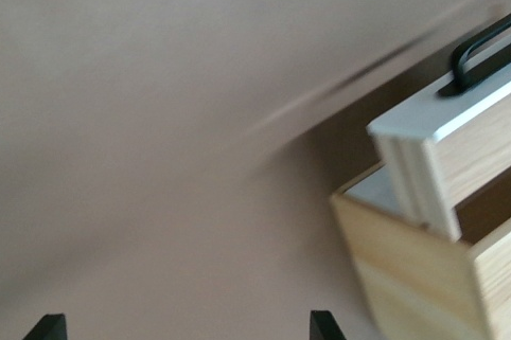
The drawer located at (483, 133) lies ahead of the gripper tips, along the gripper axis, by twenty-two centimetres.
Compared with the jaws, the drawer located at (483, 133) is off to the right.
